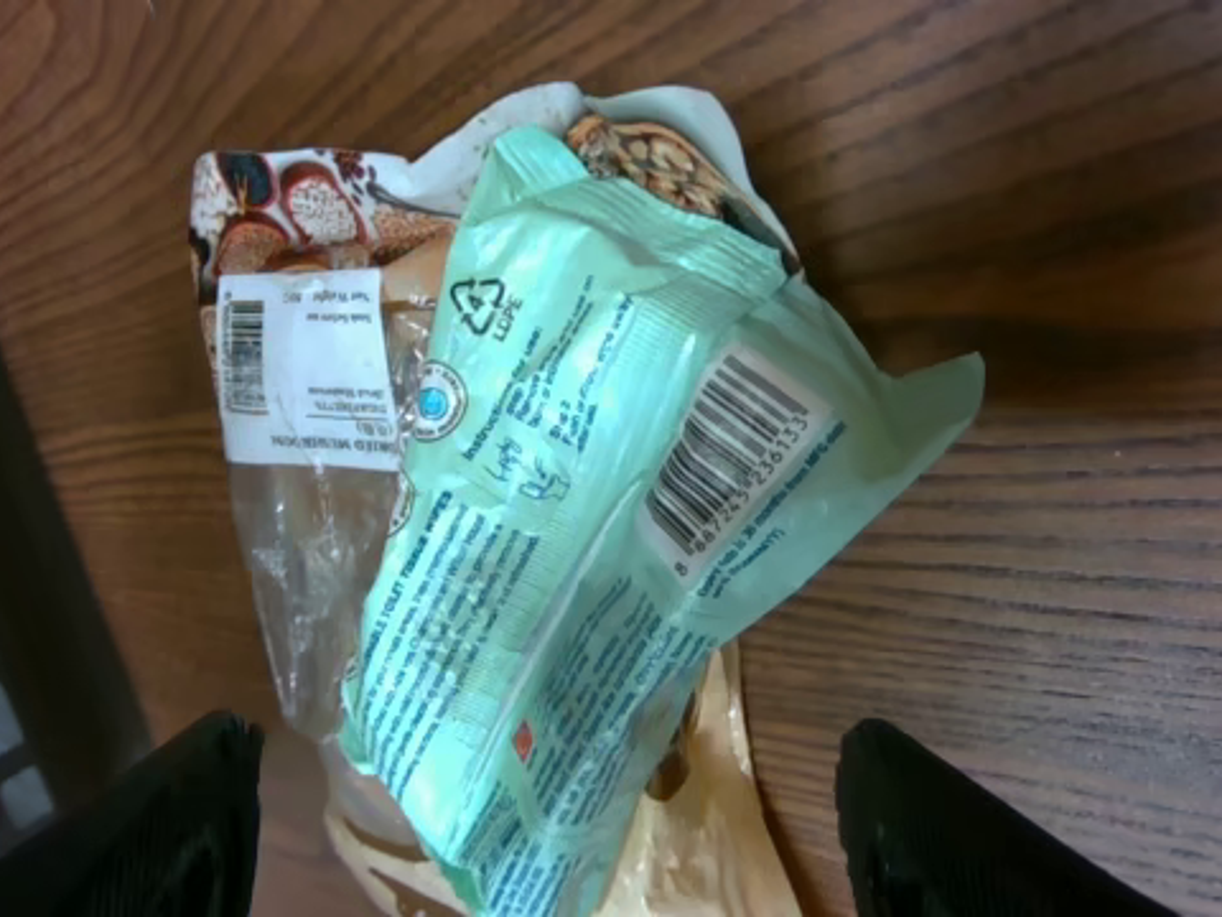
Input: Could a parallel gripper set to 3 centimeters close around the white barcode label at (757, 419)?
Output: Yes
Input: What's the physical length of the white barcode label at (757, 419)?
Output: 3 centimeters
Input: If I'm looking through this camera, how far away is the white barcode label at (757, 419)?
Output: 10 centimeters
